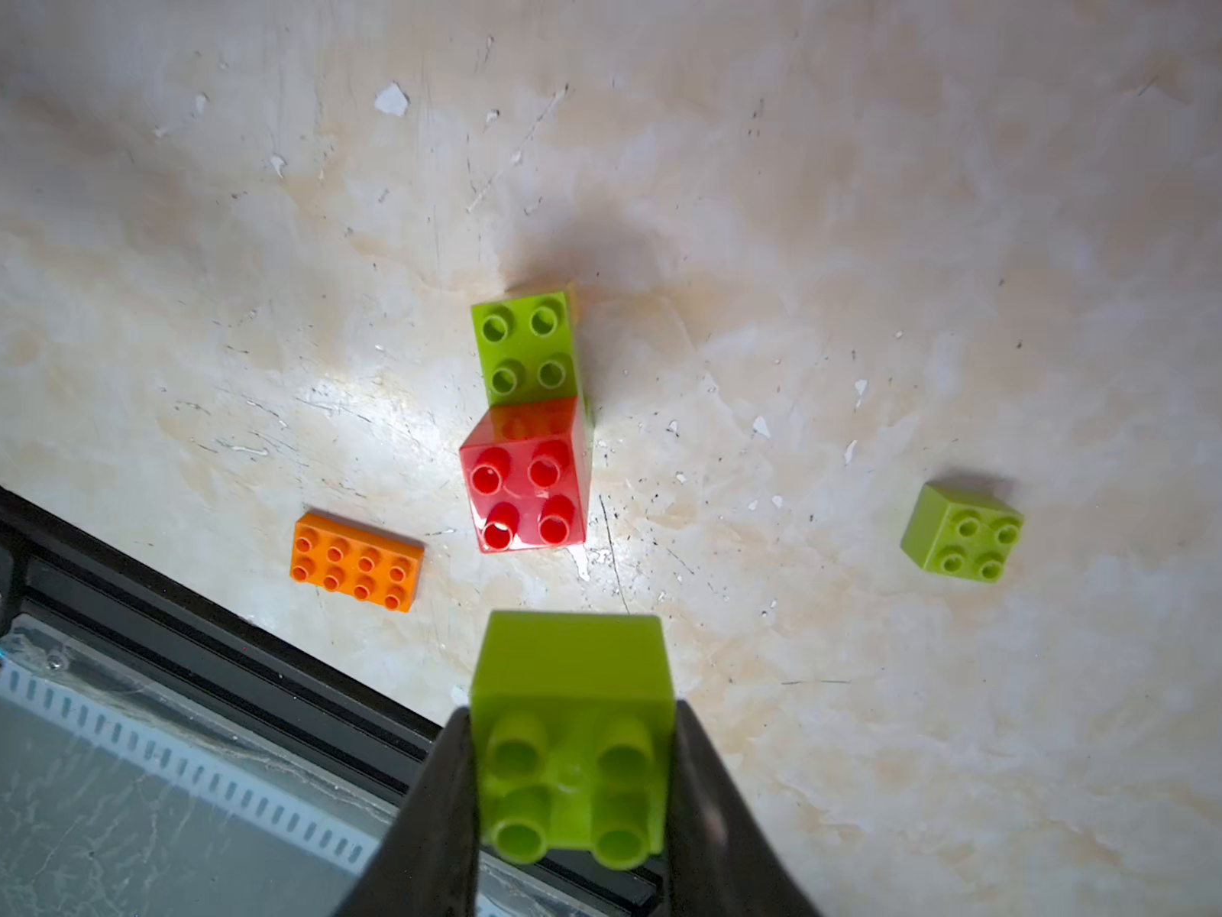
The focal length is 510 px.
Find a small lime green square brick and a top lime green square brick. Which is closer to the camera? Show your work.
Small lime green square brick: at (570, 689), depth ≈ 8.1 cm
Top lime green square brick: at (524, 329), depth ≈ 17.0 cm
Comparison: 8.1 < 17.0
Closer: small lime green square brick
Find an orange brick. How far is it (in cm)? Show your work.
Location: (350, 562)
Opposite edges: (293, 543), (416, 583)
Apparent size = √((416 - 293)² + (583 - 543)²) = 129 px
True size ≈ 6.3 cm
Distance from the camera = focal length × true size / apparent size = 510 × 6.3 / 129 = 24.9 cm
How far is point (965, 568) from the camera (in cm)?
22.3
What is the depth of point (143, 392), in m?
0.251
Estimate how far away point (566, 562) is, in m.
0.260
